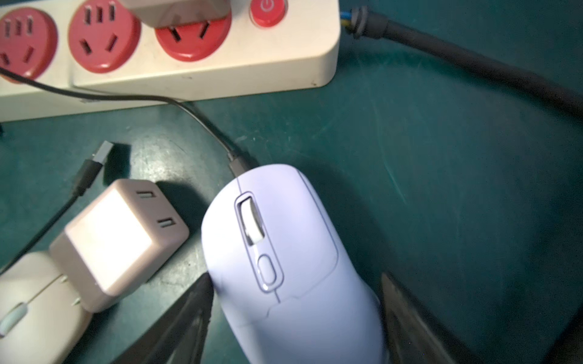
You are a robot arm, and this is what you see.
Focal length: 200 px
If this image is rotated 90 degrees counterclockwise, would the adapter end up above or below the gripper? Below
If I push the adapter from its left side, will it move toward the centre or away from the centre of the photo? Toward the centre
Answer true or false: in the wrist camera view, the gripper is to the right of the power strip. True
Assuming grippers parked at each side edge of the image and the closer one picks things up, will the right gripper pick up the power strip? No
